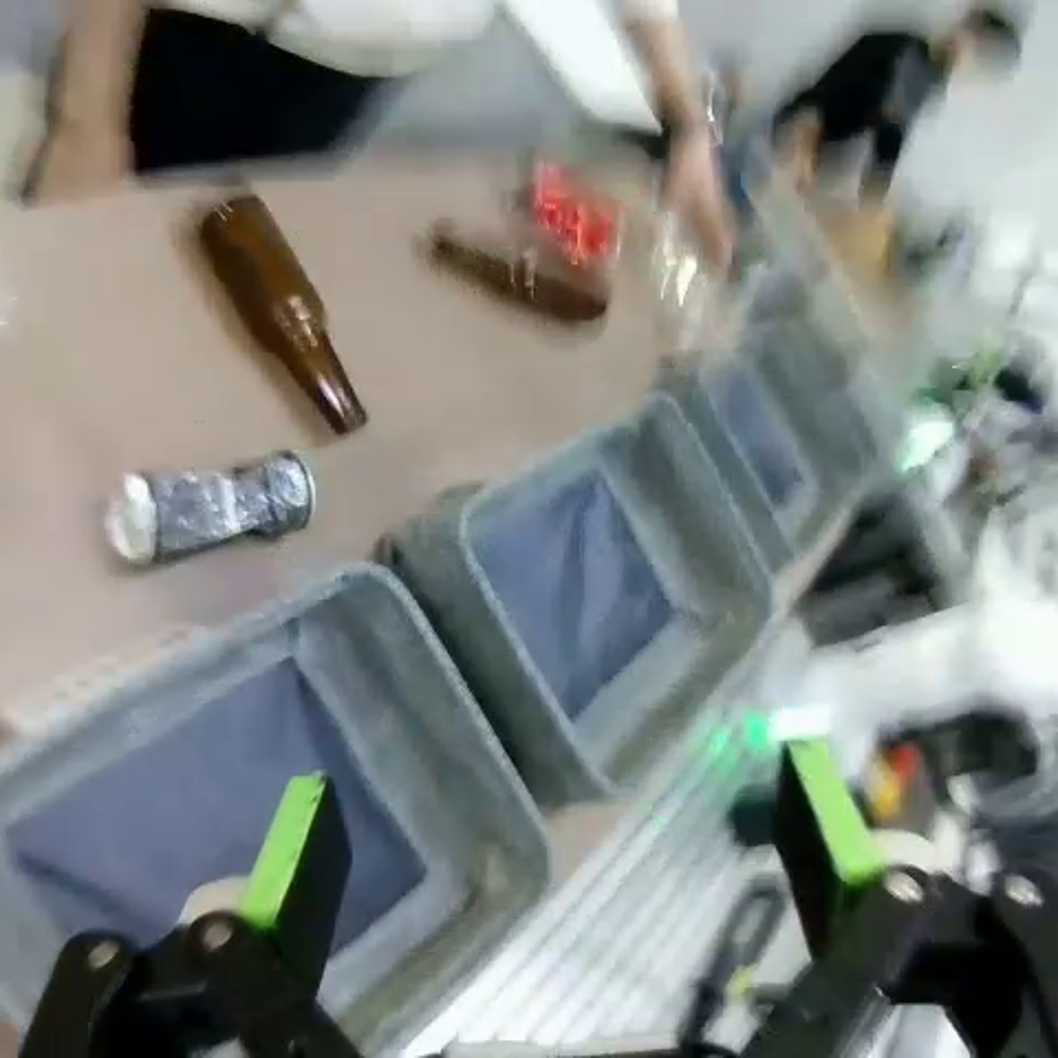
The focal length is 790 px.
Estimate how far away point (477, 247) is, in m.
0.66
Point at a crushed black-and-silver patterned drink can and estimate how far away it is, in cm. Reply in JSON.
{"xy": [164, 516], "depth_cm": 40.3}
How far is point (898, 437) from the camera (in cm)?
173.0
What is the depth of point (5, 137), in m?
1.38
